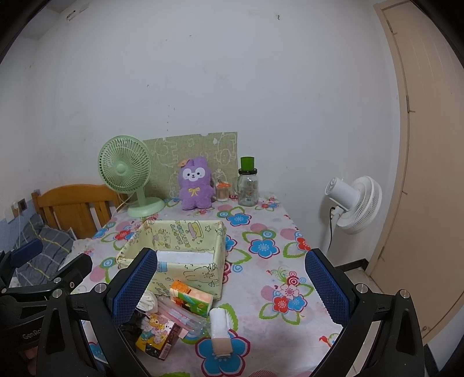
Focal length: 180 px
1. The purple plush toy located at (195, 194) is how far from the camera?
69.0 centimeters
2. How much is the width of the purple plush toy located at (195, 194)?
13.0 centimeters
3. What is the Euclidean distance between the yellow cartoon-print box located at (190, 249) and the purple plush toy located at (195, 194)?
29.6 centimeters
